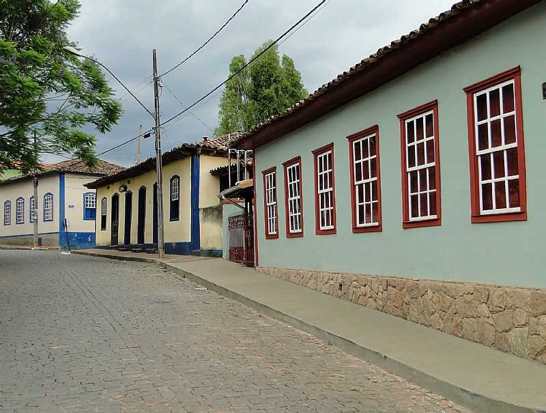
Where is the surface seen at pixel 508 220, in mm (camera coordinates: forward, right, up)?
(6902, 2725, -166)

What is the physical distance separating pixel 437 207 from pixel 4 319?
679 centimetres

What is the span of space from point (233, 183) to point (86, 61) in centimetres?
697

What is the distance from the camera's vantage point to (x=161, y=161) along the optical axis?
23.2 m

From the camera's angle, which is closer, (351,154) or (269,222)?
(351,154)

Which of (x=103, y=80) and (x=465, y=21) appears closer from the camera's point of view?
(x=465, y=21)

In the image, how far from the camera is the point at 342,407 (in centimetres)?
518

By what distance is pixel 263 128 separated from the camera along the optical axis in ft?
46.4

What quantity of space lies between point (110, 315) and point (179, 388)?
14.5ft

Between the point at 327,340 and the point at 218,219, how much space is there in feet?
45.9

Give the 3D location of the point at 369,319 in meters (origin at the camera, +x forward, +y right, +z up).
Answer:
(8.99, 1.46, -1.70)

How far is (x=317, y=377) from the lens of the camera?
20.4 feet

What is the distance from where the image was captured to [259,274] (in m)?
15.0

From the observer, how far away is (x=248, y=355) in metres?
7.09

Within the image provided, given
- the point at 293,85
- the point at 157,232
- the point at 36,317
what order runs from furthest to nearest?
the point at 293,85
the point at 157,232
the point at 36,317

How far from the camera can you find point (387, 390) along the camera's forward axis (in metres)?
5.84

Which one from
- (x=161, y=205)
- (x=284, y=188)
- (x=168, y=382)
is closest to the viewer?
(x=168, y=382)

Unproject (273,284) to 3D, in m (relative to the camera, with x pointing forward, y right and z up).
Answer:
(13.23, 0.01, -1.73)

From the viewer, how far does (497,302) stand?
6945 mm

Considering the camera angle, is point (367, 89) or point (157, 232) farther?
point (157, 232)

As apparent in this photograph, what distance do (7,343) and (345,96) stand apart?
6.88m

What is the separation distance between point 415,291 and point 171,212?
17.5 meters

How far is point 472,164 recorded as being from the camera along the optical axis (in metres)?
7.52
